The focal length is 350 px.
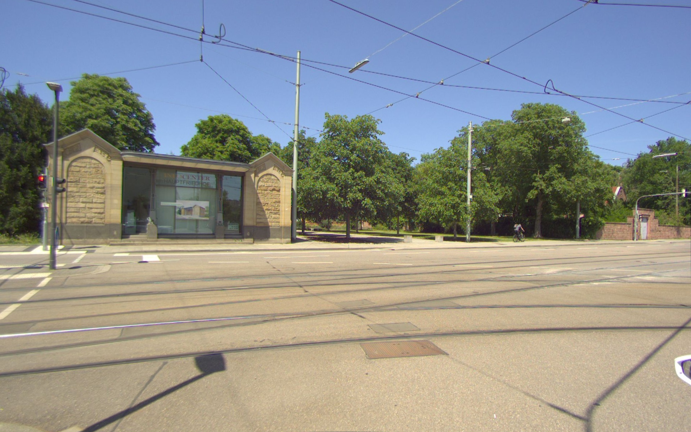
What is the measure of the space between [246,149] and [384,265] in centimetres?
2977

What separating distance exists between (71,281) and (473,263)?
1191 cm

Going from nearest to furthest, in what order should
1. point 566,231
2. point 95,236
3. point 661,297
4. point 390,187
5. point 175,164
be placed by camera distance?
point 661,297
point 95,236
point 175,164
point 390,187
point 566,231

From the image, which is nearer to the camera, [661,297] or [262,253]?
[661,297]

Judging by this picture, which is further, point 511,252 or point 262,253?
point 511,252

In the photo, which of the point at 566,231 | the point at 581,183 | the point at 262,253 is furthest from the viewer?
the point at 566,231

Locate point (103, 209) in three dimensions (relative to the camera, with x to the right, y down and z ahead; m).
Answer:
(-11.96, -0.31, 17.61)

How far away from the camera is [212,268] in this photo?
1007cm

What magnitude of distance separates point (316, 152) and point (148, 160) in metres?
11.5

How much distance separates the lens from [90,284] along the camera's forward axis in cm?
757

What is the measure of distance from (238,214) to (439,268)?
14.1 metres

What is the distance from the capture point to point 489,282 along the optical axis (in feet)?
28.6

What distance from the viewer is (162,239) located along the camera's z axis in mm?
18628

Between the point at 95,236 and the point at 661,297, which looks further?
the point at 95,236

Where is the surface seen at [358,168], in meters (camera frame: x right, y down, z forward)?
(0.95, -3.43, 26.53)

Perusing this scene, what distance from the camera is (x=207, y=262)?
1124cm

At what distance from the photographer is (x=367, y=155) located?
83.6 ft

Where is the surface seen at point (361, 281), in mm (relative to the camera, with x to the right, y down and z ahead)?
(393, 1554, 8723)

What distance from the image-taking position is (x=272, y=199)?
22.0 metres

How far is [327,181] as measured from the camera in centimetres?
2463

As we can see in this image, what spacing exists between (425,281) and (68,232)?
17125 mm

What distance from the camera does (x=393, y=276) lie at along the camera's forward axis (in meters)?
9.56

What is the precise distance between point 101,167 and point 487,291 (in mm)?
18462
